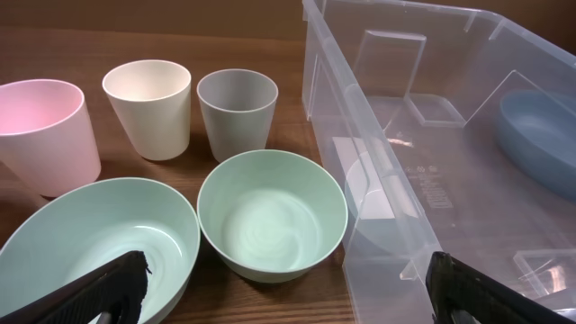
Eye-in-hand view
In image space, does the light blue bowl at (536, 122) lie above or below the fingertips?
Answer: Above.
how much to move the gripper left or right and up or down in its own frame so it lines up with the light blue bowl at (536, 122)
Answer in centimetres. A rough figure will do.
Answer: 29 cm right; 4 cm down.
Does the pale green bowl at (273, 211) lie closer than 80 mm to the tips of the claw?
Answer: No.
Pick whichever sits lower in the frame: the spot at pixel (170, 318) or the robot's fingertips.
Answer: The spot at pixel (170, 318).
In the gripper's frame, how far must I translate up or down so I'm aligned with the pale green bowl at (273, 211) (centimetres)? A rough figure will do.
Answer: 9 cm down.
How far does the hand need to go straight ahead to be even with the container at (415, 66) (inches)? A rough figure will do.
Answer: 15 in.
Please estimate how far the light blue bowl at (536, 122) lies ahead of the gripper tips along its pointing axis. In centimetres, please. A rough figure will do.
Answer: 26 cm.
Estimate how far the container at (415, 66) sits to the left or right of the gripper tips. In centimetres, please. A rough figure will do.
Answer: 19 cm right.
